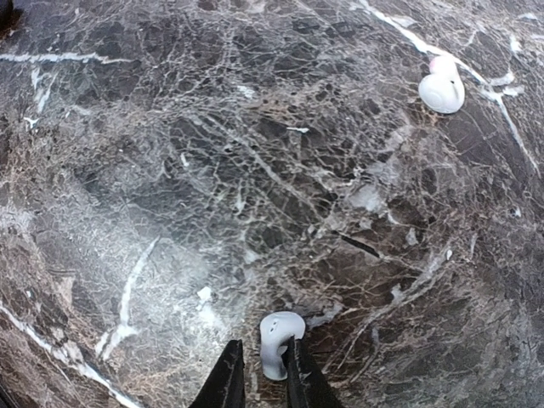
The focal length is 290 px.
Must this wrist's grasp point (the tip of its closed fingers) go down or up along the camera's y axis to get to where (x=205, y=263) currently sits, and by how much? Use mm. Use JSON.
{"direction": "up", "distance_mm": 28}

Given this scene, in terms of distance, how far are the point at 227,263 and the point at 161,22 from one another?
13.3 centimetres

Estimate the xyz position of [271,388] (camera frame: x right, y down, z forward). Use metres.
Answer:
(0.003, 0.078, 0.106)

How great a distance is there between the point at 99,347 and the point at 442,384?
16.3 centimetres

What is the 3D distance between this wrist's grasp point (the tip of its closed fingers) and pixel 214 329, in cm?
2.8

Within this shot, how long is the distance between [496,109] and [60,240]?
231 mm

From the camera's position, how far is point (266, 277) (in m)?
0.11

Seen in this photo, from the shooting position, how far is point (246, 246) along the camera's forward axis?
0.374ft

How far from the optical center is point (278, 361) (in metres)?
0.10

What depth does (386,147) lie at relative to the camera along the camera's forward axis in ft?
0.36

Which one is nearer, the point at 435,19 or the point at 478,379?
the point at 478,379

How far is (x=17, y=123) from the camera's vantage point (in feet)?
0.47

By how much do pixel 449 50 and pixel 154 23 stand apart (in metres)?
0.16

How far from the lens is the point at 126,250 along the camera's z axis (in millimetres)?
121

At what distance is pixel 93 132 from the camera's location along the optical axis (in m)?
0.13

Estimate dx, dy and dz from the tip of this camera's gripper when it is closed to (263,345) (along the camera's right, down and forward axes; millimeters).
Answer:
(0, 3, 12)

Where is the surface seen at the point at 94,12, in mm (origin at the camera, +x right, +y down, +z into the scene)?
(-114, -129, 143)

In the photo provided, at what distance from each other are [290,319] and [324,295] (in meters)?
0.02

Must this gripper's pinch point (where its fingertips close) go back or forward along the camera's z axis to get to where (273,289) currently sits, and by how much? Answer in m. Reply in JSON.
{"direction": "forward", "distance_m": 0.017}

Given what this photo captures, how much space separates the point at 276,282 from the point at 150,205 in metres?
0.06

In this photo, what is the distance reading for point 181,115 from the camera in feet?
0.41

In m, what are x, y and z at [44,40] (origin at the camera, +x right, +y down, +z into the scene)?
(-0.162, -0.121, 0.149)

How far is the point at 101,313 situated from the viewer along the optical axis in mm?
119

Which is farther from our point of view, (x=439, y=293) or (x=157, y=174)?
(x=157, y=174)
